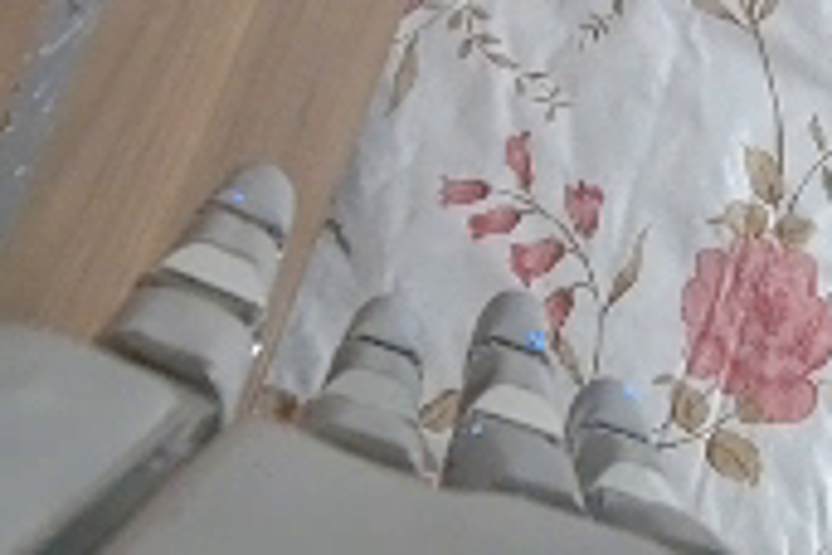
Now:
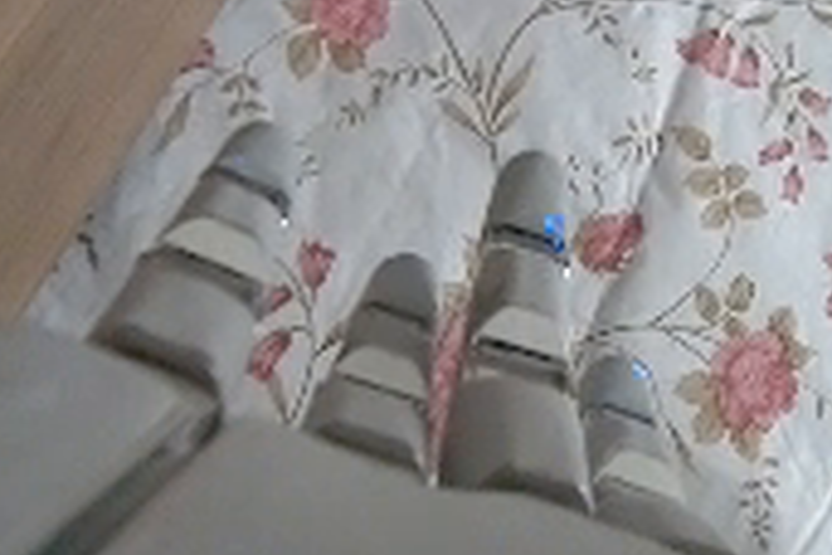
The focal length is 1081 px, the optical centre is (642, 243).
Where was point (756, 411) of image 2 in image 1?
out of view
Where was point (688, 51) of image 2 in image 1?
out of view
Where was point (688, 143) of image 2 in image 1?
out of view
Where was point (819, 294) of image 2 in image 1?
out of view
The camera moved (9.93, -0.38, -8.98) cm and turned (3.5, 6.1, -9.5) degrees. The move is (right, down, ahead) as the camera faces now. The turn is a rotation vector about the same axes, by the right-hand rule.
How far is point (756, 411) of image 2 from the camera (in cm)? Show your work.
In image 1: out of view, so can't triangulate
Estimated depth ≈ 64.7 cm
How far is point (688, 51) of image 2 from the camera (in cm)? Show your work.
In image 1: out of view, so can't triangulate
Estimated depth ≈ 66.5 cm
